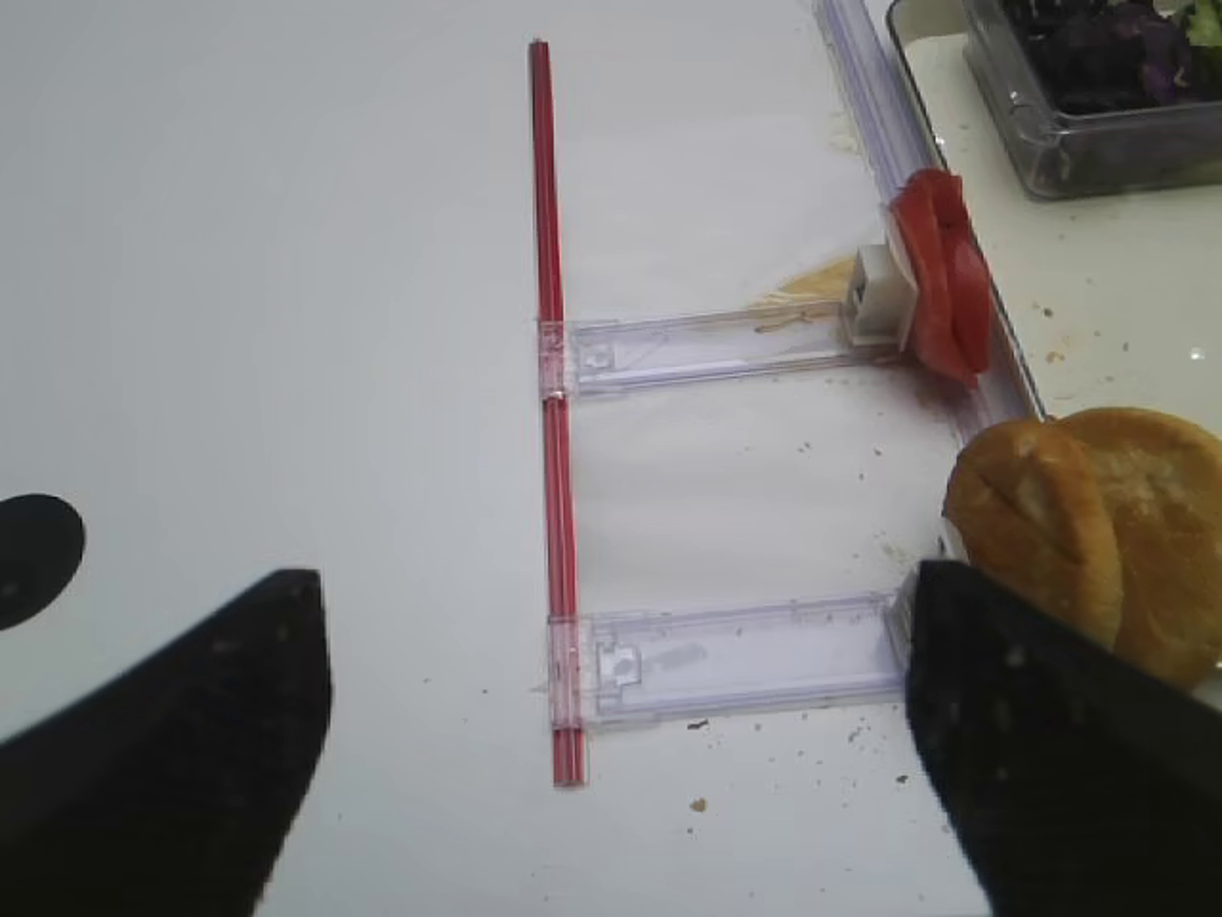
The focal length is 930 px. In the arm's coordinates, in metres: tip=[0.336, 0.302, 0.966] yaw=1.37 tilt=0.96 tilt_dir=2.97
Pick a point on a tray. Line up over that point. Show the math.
Tray: at (1117, 287)
Going straight down, the gripper lands at: (641, 874)
Gap right in the image ≈ 0.212 m
Gap up in the image ≈ 0.224 m
Image right, in the arm's axes = (cos(yaw), sin(yaw)) = (cos(1.37), sin(1.37)) = (0.199, 0.980)
Image up, in the arm's axes = (-sin(yaw), cos(yaw)) = (-0.980, 0.199)
Move = gap right × image right + gap up × image up = 0.212 × (0.199, 0.980) + 0.224 × (-0.980, 0.199) = (-0.177, 0.252) m
Target = tip + move = (0.336, 0.302) + (-0.177, 0.252) = (0.159, 0.554) m
Distance to move = √((-0.177)² + 0.252²) = 0.308 m
Lined up before the move (within 0.02 m)? 0.308 ≥ 0.02, so no
